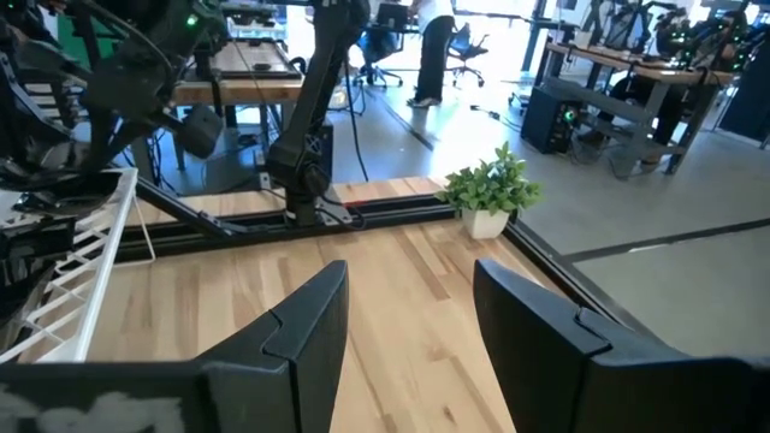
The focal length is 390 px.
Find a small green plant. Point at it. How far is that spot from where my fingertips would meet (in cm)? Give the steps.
Where the fingertips would meet: at (421, 279), depth ≈ 10.9 cm
Small green plant: at (490, 188), depth ≈ 65.5 cm
Ahead = object depth − fingertip depth = 65.5 − 10.9 = 54.6 cm
Right of the fingertips ≈ 16.8 cm
Down from the fingertips ≈ -6.0 cm
Distance = √(ahead² + right² + down²) = √(54.6² + 16.8² + (-6.0)²) = 57.4 cm
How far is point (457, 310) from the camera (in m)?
0.566
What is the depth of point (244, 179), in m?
2.364
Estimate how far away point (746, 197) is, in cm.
306.6
